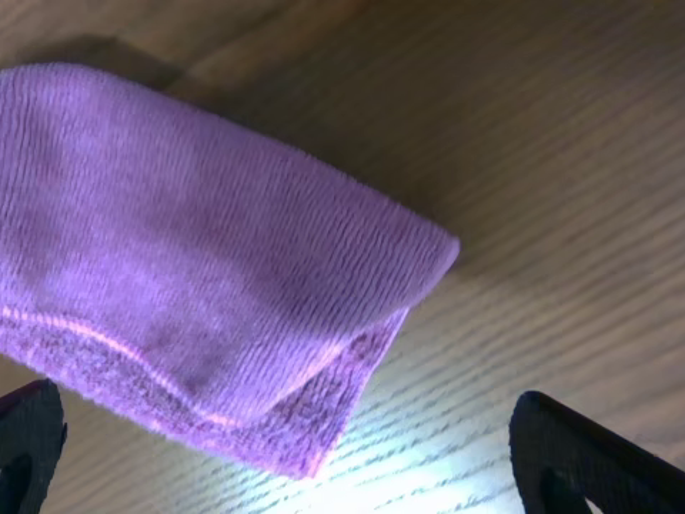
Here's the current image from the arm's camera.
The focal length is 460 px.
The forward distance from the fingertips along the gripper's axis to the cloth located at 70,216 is 8 centimeters.
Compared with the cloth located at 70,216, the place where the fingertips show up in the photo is lower.
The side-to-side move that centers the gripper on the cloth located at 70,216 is 7 centimeters to the left.
